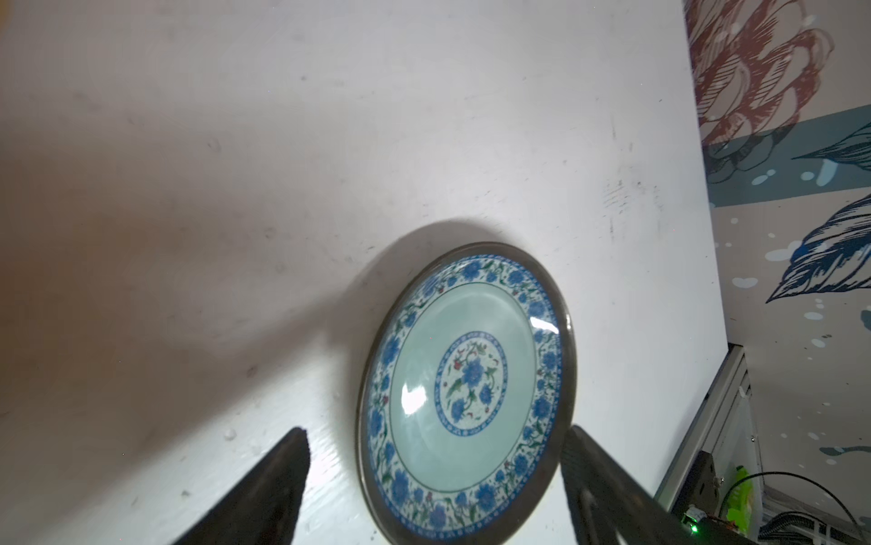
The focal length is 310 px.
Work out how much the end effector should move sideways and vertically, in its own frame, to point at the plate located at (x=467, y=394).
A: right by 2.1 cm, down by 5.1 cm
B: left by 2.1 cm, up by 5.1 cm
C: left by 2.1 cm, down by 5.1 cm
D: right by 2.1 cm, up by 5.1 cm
A
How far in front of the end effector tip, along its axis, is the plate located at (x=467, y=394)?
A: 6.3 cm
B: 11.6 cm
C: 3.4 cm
A
